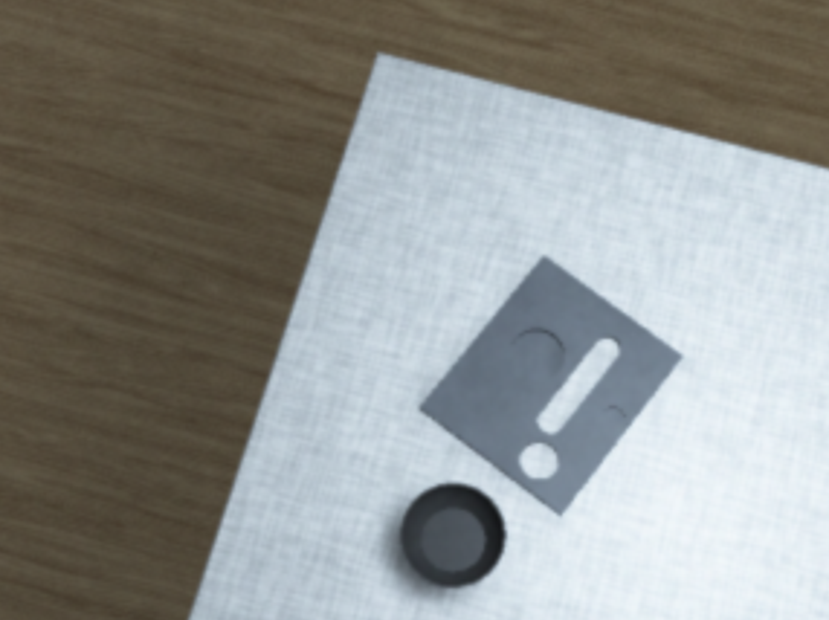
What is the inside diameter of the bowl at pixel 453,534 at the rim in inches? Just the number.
3.2

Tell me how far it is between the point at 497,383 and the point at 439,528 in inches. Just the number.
5.1

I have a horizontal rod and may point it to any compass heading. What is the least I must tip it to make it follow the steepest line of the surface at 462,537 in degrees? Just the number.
0

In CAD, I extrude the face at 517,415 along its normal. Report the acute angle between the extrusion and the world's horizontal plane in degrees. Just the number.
90

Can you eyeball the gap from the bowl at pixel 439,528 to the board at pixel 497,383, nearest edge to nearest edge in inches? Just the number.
1.2

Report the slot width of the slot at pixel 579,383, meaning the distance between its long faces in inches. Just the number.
0.8

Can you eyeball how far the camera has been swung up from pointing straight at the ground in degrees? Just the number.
20

